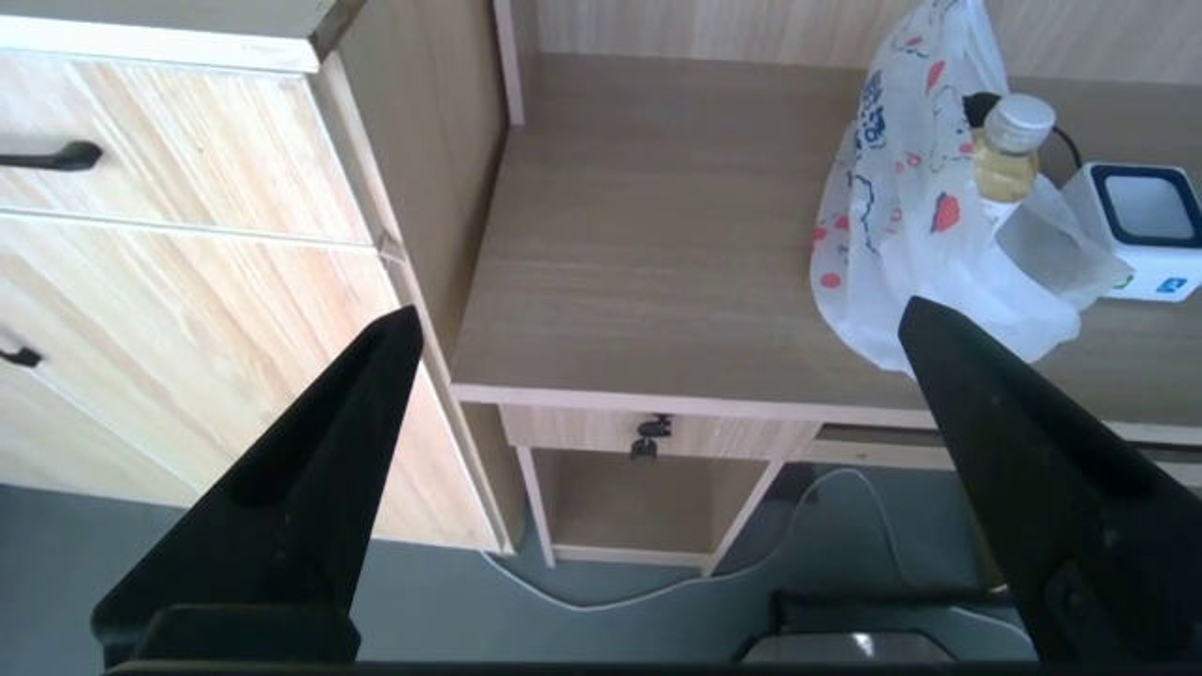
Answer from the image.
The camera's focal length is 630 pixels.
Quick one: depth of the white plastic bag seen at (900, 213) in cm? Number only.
46.1
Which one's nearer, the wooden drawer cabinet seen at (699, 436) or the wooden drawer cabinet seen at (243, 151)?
wooden drawer cabinet seen at (243, 151)
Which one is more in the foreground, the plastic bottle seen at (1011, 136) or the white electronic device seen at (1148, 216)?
plastic bottle
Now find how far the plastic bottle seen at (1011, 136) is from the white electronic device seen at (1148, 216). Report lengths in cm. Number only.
21.8
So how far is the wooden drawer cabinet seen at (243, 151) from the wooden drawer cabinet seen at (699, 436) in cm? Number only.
40.5
